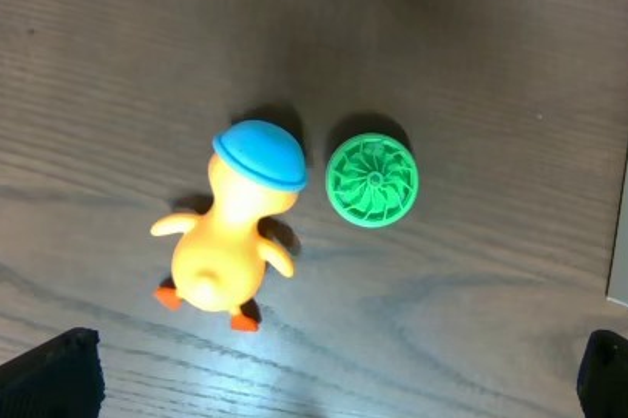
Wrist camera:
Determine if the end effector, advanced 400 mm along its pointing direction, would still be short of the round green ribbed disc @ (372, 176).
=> No.
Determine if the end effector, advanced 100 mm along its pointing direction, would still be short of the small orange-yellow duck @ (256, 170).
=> Yes.
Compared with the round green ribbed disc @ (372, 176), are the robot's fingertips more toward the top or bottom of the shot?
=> Bottom.
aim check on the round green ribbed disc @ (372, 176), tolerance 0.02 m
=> No.
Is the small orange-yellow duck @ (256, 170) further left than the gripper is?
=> Yes.
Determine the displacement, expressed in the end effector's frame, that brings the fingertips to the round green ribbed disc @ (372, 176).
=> Right 22 mm / down 47 mm / forward 177 mm.
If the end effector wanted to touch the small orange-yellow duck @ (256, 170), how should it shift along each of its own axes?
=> Left 38 mm / down 34 mm / forward 157 mm.
